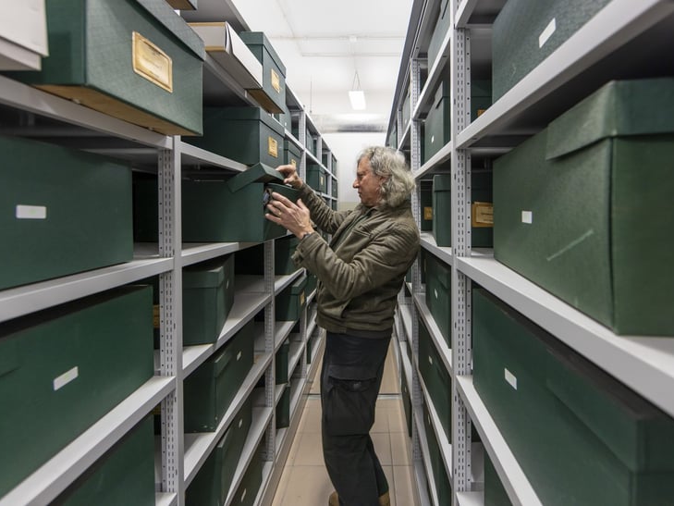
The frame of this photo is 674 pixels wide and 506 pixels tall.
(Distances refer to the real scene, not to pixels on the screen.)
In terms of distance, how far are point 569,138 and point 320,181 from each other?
365cm

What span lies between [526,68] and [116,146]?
0.99 metres

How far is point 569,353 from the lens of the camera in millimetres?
681

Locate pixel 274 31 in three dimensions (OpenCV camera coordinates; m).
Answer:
(-0.68, -2.39, 4.57)

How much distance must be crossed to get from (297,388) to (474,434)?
184cm

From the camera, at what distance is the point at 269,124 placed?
70.5 inches

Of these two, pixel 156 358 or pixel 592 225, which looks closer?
pixel 592 225

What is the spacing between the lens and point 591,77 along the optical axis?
2.33ft

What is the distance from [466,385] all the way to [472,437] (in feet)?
1.40

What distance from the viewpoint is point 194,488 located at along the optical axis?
1403 mm

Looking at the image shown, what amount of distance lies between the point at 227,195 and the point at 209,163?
0.20 m

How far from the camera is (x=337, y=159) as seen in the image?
6.19m

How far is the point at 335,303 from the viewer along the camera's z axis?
67.7 inches

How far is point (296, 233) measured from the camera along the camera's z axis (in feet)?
5.30

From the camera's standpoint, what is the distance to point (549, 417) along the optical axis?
2.24ft

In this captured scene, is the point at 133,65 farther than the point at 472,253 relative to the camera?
No

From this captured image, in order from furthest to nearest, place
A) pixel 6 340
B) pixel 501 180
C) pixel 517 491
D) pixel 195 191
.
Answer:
pixel 195 191, pixel 501 180, pixel 517 491, pixel 6 340

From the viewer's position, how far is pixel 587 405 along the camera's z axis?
56 centimetres

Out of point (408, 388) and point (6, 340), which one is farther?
point (408, 388)

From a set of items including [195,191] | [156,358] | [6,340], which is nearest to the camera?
[6,340]

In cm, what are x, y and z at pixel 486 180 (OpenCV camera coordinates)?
(52, -25, 147)

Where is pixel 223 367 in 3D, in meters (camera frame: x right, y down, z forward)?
(-0.40, 0.40, 1.47)

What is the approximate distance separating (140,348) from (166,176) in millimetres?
447
